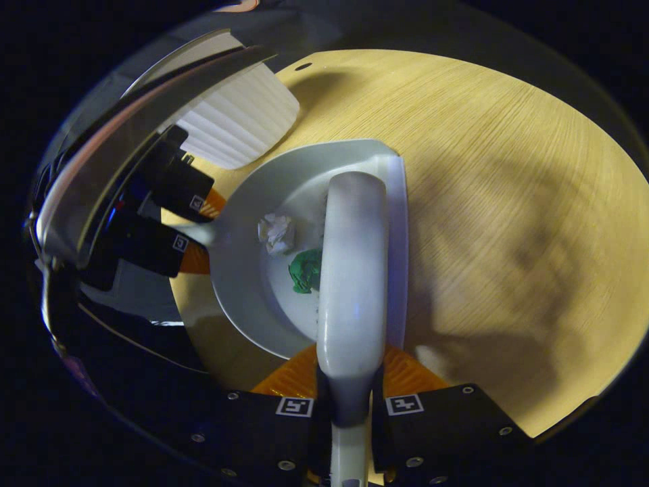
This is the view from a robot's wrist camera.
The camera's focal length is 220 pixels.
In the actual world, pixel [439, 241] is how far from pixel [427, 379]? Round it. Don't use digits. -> Fourteen centimetres.
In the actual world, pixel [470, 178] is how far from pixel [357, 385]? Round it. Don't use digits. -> Twenty-four centimetres.
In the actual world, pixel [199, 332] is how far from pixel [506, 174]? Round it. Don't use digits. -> Fifty-five centimetres.
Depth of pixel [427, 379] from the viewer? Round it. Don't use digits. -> Eight centimetres.
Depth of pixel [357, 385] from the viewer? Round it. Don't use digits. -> Nine centimetres.
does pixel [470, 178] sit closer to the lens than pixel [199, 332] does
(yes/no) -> Yes.
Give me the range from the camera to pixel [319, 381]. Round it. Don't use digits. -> Nine centimetres.
